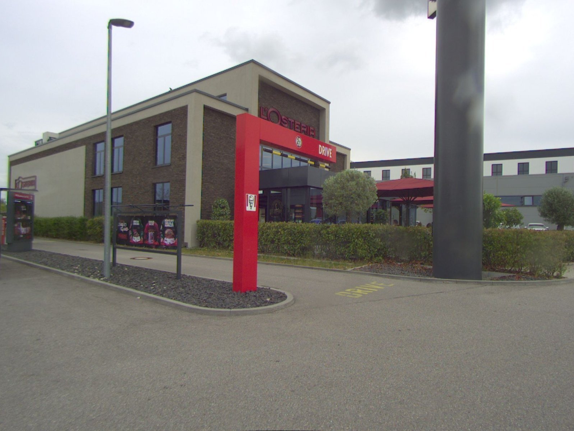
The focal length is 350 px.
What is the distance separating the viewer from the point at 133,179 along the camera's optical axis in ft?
63.0

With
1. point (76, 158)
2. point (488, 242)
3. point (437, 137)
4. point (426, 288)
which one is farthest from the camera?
point (76, 158)

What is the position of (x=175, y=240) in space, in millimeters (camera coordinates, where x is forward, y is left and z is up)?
(8264, 2628, -574)

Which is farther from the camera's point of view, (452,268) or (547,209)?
(547,209)

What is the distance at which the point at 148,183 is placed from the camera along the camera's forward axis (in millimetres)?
18346

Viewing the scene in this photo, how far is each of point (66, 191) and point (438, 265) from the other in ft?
82.8

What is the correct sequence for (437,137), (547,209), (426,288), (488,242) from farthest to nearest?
(547,209), (488,242), (437,137), (426,288)

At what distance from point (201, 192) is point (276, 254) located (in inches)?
244

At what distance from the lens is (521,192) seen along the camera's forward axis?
4001 cm

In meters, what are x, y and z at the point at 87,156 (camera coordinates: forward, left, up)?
(22.80, 12.91, 3.70)

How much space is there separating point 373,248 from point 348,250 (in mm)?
936

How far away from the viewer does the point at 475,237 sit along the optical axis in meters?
9.13

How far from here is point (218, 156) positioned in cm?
1782

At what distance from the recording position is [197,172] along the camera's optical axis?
1648 cm

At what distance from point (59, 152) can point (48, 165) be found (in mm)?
2046

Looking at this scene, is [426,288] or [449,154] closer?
[426,288]

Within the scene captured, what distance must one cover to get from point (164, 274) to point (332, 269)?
14.2 ft

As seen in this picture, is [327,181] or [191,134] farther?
[191,134]

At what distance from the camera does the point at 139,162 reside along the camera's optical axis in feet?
61.9

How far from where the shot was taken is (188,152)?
641 inches

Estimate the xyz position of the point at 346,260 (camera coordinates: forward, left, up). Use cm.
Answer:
(1074, -179, -133)

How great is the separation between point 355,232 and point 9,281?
882 cm

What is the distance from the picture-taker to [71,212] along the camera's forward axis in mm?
24292
